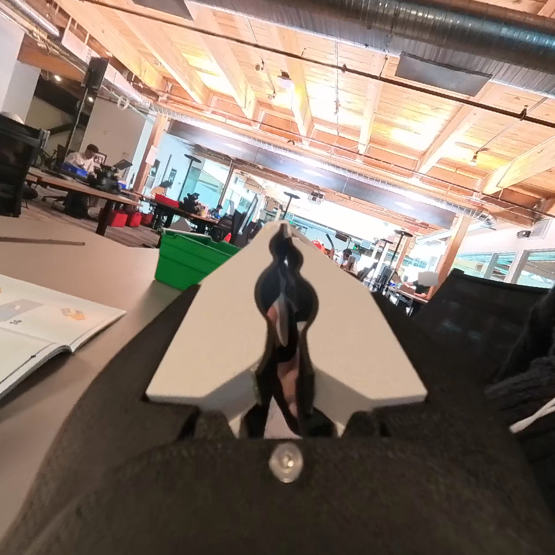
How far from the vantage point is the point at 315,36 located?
11.570 ft

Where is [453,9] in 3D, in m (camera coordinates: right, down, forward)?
(1.179, -1.798, 1.808)

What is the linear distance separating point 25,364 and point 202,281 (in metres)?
0.209

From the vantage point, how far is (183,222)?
14.763 ft

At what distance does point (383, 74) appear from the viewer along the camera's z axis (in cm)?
353.9

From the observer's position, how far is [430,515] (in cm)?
4.5

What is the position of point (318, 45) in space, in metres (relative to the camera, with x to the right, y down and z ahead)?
(0.545, -3.062, 3.664)

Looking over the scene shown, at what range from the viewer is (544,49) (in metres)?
1.749

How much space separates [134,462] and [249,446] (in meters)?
0.020

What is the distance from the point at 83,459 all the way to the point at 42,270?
49.1 centimetres

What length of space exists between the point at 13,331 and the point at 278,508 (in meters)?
0.306

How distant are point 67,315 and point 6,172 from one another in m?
2.118

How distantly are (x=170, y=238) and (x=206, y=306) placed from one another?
1.725 feet

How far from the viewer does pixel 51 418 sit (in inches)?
8.22

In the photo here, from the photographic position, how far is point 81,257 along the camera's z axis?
1.874ft

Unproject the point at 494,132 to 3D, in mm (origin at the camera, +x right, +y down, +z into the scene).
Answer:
(3145, -2120, 3988)

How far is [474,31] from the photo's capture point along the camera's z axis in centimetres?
181.5

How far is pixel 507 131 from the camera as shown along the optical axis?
3.849 m
